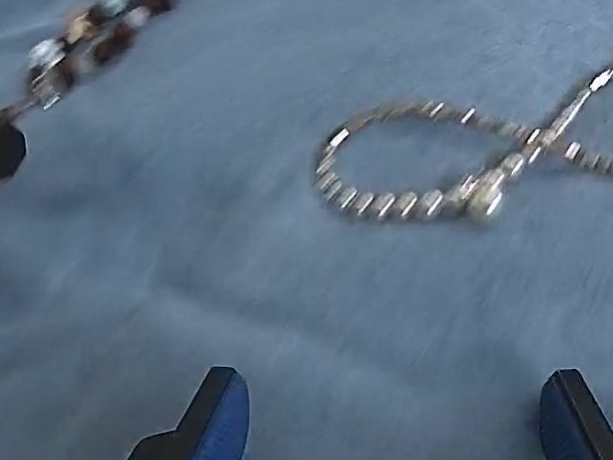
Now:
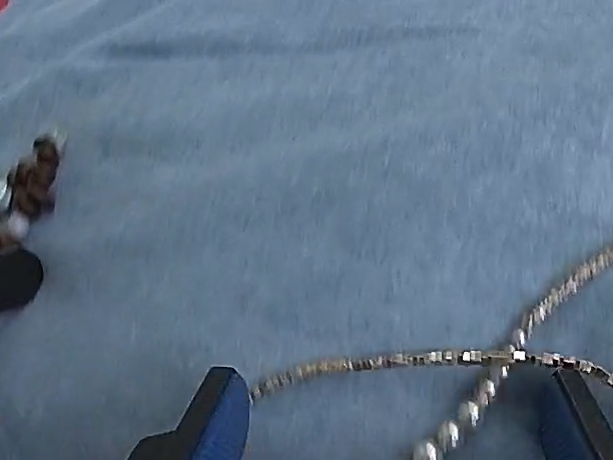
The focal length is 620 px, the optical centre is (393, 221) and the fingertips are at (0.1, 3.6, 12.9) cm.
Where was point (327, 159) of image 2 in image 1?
out of view
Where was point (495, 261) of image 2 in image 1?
[565, 46]
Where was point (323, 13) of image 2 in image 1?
out of view
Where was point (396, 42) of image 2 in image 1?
out of view
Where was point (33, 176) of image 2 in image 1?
out of view
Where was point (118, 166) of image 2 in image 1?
out of view
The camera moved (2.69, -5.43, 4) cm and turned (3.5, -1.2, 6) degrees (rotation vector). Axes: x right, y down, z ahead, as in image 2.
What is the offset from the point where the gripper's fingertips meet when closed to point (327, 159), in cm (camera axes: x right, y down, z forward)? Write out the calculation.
Match in image 1: out of view, so can't triangulate
Estimated depth ≈ 15.8 cm
Right of the camera = (x − centre x) × depth ÷ focal length = (327 − 393) × 15.8 ÷ 620 = -1.7 cm
Down from the camera = (y − centre y) × depth ÷ focal length = (159 − 221) × 15.8 ÷ 620 = -1.6 cm
Offset = (right, down, depth) − fingertips = (-1.7, -1.6, 15.8) − (0.1, 3.6, 12.9) = (-1.8, -5.2, 2.9) cm
Between the fingers? no
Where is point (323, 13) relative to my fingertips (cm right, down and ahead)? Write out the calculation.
Match in image 1: out of view, so can't triangulate
Estimated depth ≈ 19.2 cm
Right of the camera ≈ -2.3 cm
Down from the camera ≈ -6.7 cm
Offset = (right, down, depth) − fingertips = (-2.3, -6.7, 19.2) − (0.1, 3.6, 12.9) = (-2.4, -10.3, 6.3) cm
Between the fingers? no
